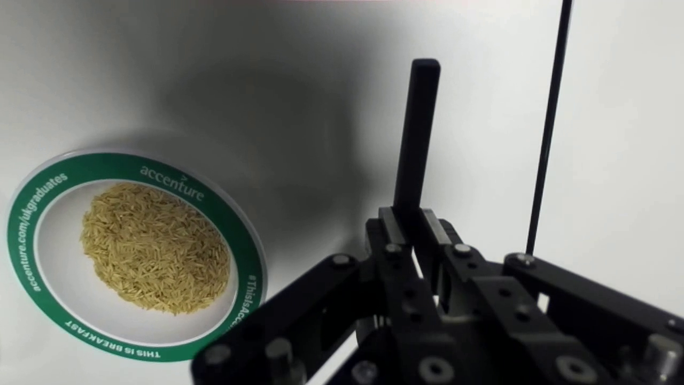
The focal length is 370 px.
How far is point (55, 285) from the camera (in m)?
0.248
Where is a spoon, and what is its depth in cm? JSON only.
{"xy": [419, 128], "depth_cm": 15.1}
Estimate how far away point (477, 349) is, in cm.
8.5
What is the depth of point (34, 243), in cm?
23.2
